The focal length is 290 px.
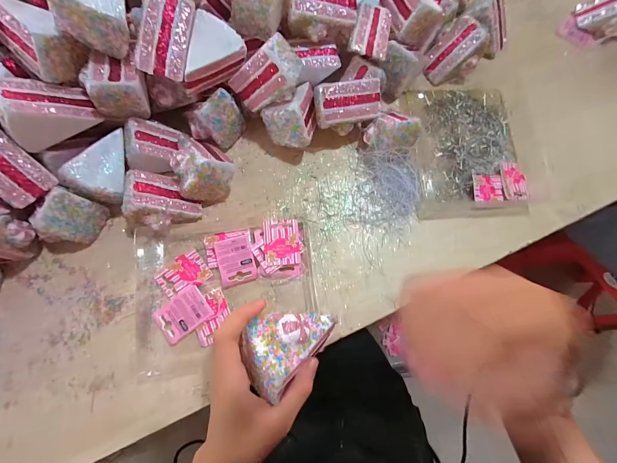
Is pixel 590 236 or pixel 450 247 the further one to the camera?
pixel 590 236

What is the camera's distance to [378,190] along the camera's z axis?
414 millimetres

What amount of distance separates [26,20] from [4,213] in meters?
0.20

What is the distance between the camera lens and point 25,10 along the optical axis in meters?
0.30

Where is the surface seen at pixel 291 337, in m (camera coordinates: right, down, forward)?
(-0.014, 0.088, 0.240)

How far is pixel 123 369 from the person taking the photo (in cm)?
34.2

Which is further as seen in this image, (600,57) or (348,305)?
(600,57)

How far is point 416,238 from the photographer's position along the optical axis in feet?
1.35

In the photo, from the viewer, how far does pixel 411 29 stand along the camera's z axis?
402 mm

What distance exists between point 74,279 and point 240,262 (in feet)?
0.68

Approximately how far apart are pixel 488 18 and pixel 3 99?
0.62 m

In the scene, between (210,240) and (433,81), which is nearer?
(210,240)

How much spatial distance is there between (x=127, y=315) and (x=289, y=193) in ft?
0.84

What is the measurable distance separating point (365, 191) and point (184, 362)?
325 millimetres

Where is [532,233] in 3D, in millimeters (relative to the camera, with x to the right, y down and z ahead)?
(325, 3, 421)

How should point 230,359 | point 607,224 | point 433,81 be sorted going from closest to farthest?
point 230,359, point 433,81, point 607,224

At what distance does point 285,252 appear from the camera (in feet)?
1.21

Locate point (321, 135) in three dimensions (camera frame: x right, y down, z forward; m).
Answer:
(0.020, -0.141, 0.428)

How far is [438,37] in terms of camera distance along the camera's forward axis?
44.8 cm

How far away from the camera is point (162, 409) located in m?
0.34

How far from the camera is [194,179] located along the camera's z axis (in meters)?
0.34

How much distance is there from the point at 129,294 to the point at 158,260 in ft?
0.17

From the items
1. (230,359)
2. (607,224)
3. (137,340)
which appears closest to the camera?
(230,359)
